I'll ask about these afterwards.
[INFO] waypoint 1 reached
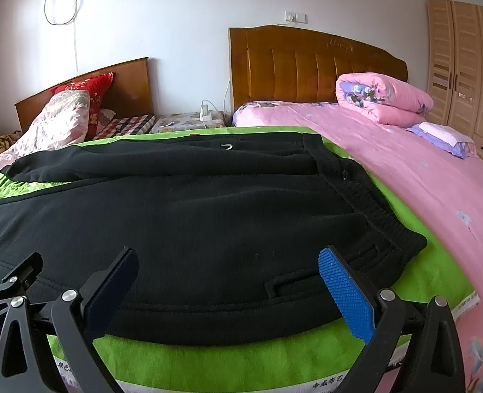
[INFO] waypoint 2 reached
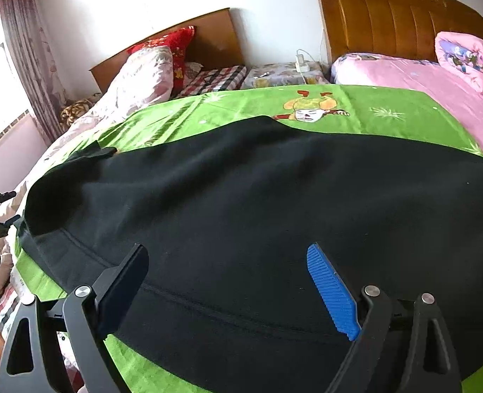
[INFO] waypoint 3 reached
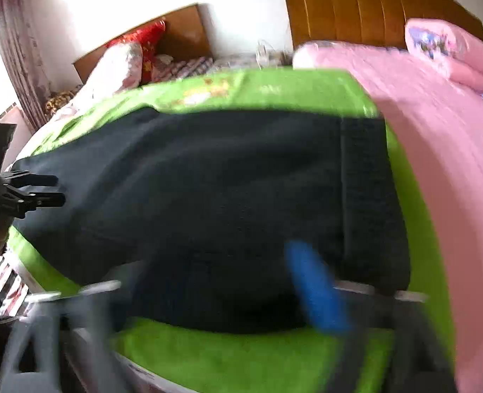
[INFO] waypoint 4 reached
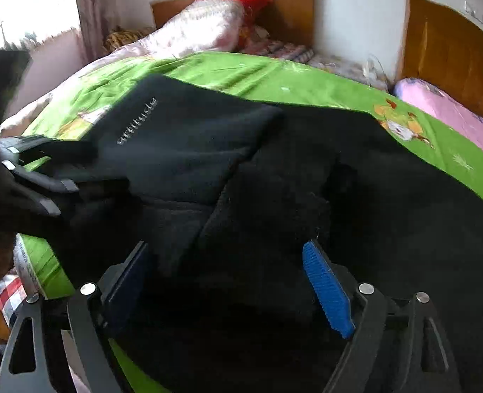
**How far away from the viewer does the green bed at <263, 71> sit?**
384 mm.

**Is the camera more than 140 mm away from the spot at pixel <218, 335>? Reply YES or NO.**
NO.

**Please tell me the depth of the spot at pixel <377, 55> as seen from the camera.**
1006 mm.

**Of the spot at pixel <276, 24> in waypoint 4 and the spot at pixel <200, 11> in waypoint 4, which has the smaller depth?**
The spot at pixel <200, 11> in waypoint 4.

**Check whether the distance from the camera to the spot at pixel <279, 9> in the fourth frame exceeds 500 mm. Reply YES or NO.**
YES.

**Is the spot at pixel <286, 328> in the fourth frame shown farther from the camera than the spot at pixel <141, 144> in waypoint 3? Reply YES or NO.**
NO.

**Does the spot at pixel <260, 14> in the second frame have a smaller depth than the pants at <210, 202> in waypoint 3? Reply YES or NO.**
NO.

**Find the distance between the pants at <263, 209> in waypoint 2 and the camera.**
191 mm.

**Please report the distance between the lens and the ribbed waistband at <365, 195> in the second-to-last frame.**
131 mm.

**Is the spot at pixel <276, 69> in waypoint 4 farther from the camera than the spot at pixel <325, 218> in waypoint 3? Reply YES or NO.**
YES.

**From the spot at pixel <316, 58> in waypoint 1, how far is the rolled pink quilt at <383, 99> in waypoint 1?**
642 mm.

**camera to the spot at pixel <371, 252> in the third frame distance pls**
107 mm.

